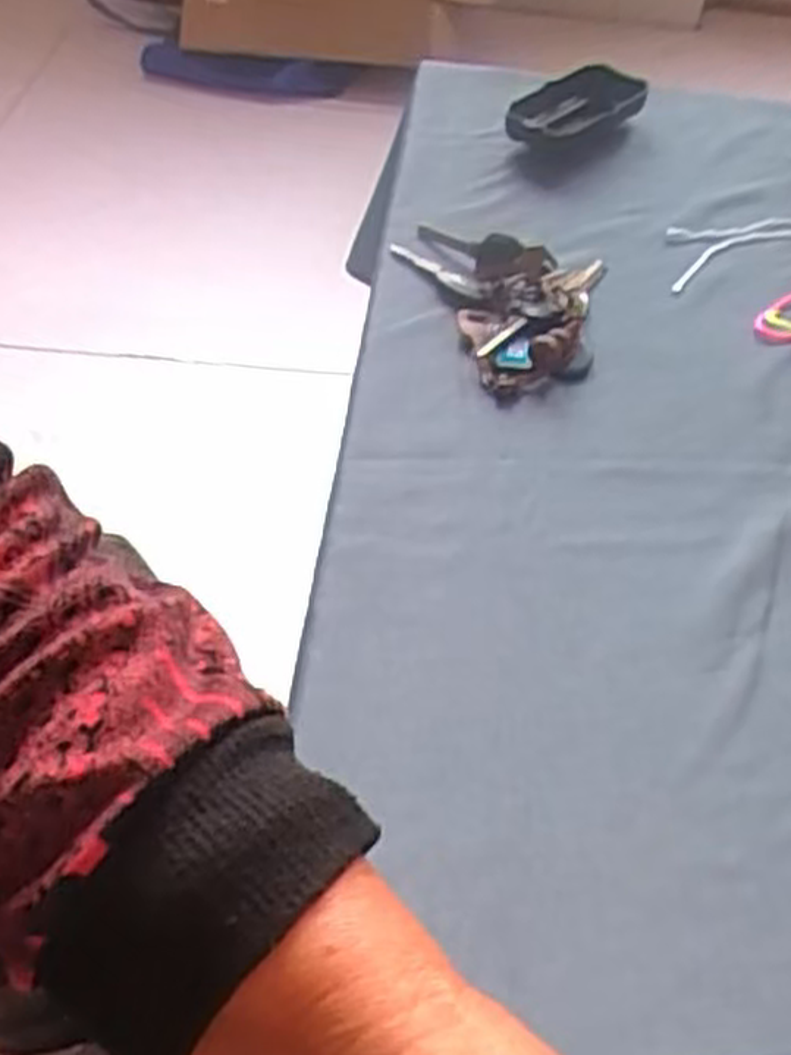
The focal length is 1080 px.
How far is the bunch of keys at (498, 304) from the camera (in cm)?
57.1
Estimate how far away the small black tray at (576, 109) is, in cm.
72.0
